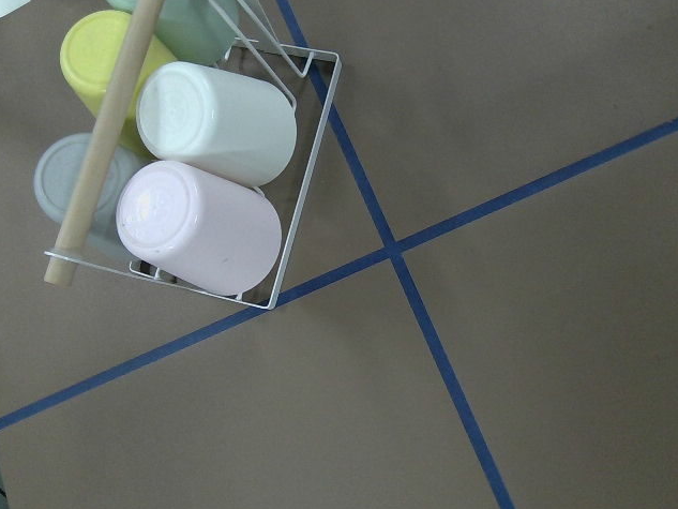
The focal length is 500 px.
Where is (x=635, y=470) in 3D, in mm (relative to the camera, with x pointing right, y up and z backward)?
(209, -152, -348)

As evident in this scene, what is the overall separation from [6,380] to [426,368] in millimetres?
376

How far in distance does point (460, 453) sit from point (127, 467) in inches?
10.73

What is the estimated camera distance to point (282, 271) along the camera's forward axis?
415 mm

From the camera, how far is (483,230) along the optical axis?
0.394 metres

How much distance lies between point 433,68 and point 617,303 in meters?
0.238

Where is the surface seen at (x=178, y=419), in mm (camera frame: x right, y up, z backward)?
(-134, -138, -414)

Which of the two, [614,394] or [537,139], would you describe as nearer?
[614,394]

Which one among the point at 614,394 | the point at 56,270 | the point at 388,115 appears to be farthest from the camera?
the point at 388,115

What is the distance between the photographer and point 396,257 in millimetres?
404

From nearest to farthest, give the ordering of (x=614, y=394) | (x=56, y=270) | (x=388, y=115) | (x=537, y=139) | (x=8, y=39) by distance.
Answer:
(x=56, y=270) < (x=614, y=394) < (x=537, y=139) < (x=388, y=115) < (x=8, y=39)

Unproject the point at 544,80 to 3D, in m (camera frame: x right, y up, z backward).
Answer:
(0.167, 0.141, -0.404)

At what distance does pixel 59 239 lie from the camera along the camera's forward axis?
26.3 centimetres

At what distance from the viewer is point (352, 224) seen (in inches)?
16.32

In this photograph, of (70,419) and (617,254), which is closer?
(617,254)

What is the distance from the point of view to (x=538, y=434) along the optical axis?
36.3cm

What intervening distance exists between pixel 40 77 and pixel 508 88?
448mm

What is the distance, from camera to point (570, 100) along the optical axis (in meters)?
0.398

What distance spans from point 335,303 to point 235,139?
0.545 feet

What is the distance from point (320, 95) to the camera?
1.436ft

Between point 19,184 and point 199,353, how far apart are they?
25.1cm

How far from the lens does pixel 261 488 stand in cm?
39.3
